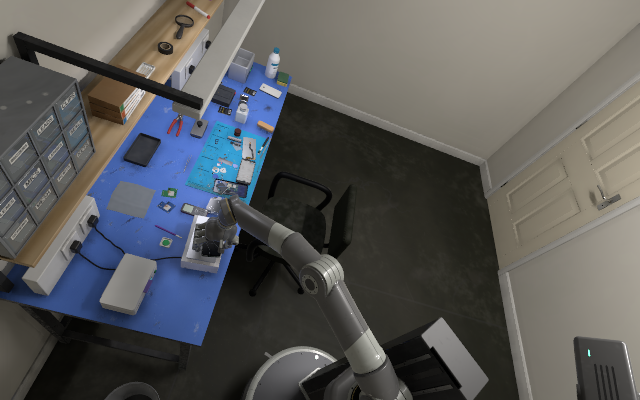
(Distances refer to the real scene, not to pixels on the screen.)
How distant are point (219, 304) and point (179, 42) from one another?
143.8 cm

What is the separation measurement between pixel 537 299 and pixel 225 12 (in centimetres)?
328.0

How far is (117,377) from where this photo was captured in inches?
69.31

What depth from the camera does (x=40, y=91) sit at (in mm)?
868

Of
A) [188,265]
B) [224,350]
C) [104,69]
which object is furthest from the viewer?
[224,350]

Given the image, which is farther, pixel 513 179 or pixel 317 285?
pixel 513 179

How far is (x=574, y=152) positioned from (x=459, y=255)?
1161 millimetres

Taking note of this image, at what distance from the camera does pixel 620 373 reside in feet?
1.978

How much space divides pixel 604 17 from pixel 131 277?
335.8 centimetres

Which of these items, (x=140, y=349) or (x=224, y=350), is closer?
(x=140, y=349)

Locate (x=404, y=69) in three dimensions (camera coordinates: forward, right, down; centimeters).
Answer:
(303.6, 72.9, -112.6)

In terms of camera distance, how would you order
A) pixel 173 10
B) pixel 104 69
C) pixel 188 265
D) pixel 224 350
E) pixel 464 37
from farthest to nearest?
pixel 464 37, pixel 224 350, pixel 173 10, pixel 188 265, pixel 104 69

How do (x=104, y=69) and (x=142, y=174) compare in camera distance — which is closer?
(x=104, y=69)

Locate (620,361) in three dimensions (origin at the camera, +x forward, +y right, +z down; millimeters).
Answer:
(615, 525, 282)

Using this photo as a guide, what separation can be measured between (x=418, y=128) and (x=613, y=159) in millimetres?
1580

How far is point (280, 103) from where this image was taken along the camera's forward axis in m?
2.123

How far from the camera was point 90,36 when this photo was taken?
122.6 cm

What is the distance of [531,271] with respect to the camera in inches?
106.15

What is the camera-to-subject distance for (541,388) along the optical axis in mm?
2320

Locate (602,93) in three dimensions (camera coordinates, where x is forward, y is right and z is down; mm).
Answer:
(2598, 2086, -786)

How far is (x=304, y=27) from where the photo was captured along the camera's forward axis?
2875mm

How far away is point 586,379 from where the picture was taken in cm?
61.7

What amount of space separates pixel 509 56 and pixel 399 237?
1694 millimetres
